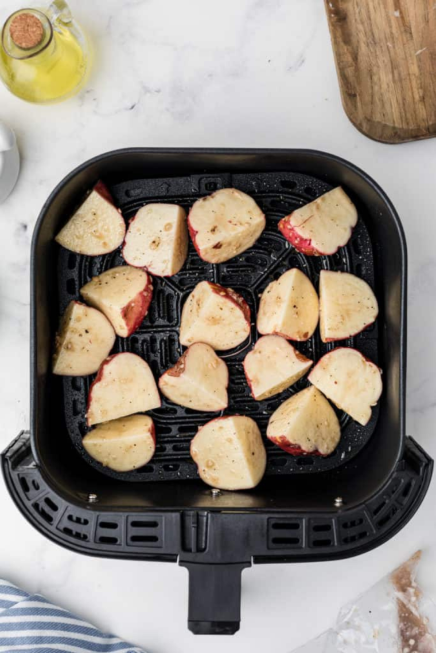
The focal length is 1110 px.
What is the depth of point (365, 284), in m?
0.722
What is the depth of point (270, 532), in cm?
66.3
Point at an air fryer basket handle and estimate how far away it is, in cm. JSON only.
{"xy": [214, 597], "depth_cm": 65.9}
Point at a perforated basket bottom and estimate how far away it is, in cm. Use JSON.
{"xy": [249, 287], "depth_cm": 73.7}
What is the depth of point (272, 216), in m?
0.734
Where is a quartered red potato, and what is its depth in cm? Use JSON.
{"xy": [349, 382], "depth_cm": 71.3}
